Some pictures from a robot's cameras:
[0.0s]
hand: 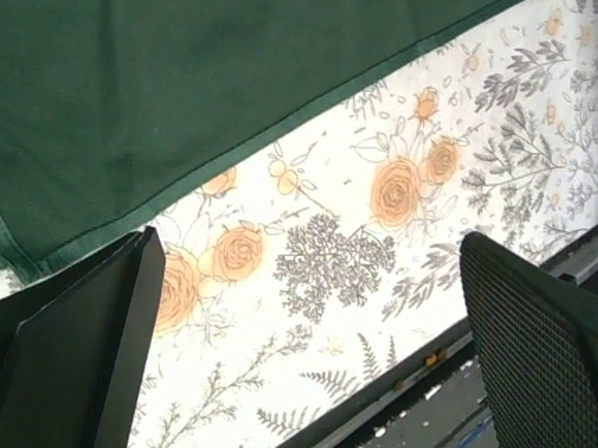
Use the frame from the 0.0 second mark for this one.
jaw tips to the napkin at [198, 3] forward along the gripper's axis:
13 cm
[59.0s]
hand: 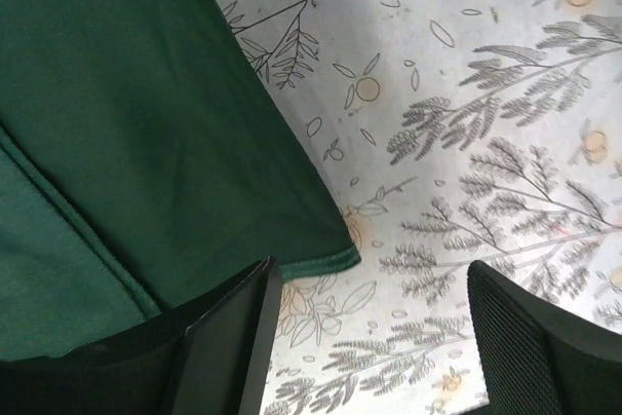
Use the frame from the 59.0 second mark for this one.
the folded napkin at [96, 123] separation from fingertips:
12 cm
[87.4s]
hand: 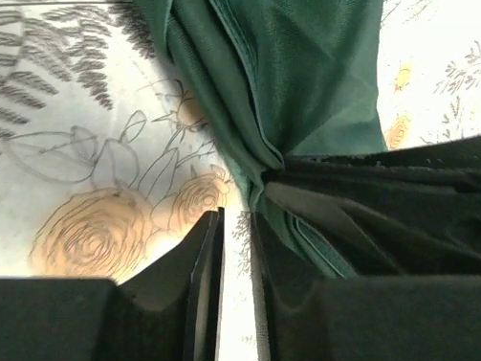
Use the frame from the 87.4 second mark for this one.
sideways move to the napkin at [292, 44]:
2 cm to the right
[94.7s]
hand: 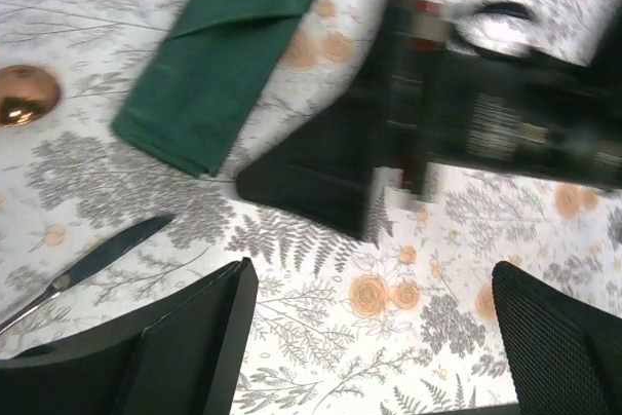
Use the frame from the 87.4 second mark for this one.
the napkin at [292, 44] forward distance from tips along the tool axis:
3 cm
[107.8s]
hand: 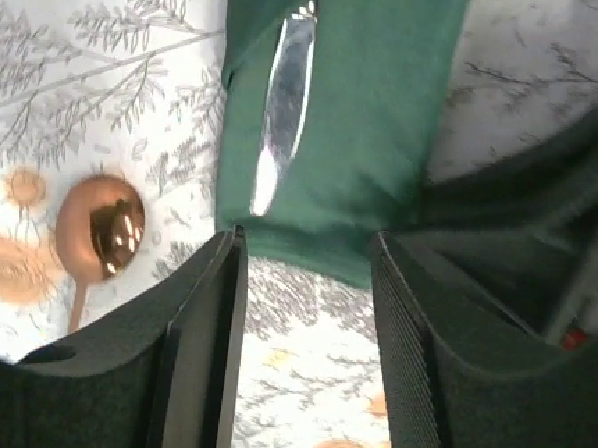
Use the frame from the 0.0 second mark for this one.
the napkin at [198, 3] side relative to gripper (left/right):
left
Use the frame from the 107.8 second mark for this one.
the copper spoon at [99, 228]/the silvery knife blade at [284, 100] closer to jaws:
the silvery knife blade
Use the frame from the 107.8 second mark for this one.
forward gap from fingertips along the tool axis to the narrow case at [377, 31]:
9 cm
